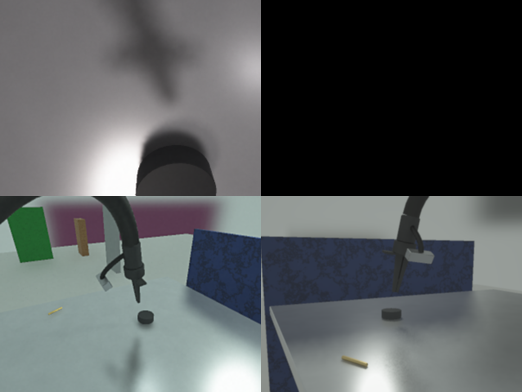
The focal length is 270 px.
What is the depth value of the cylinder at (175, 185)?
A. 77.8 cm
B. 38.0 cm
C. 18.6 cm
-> C
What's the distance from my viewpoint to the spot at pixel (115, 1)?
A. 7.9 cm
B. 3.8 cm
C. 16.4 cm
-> C
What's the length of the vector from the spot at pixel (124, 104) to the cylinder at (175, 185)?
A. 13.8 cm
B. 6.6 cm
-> B
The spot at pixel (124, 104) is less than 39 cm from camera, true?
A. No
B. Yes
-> B
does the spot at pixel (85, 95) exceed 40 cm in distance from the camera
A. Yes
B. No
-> B
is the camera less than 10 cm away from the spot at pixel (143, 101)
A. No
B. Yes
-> A
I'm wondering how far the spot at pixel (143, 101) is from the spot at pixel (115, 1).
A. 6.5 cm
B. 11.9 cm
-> A
